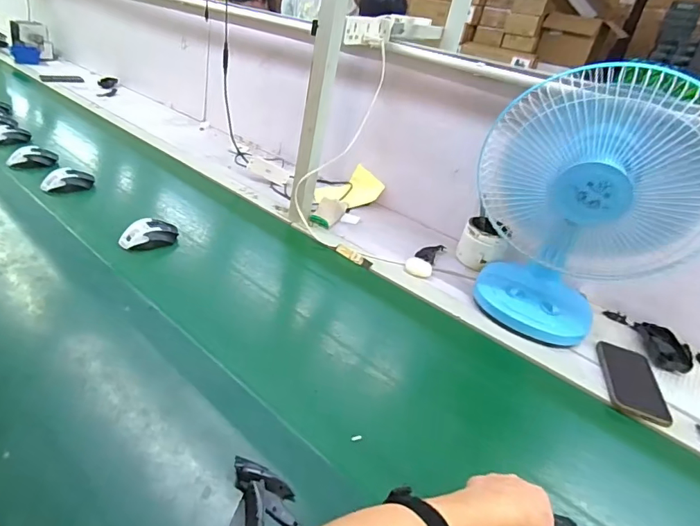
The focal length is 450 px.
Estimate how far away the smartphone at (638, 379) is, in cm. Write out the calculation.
Edge pixels: (598, 342), (669, 427)
Actual size parallel to the image plane ≈ 17.6 cm
Apparent size = √((669 - 598)² + (427 - 342)²) = 111 px
Distance = focal length · actual size / apparent size = 450 · 17.6 / 111 = 71.4 cm
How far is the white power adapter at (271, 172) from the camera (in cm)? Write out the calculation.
Edge pixels: (247, 162), (291, 179)
Actual size parallel to the image plane ≈ 12.9 cm
Apparent size = √((291 - 247)² + (179 - 162)²) = 47 px
Distance = focal length · actual size / apparent size = 450 · 12.9 / 47 = 123.5 cm
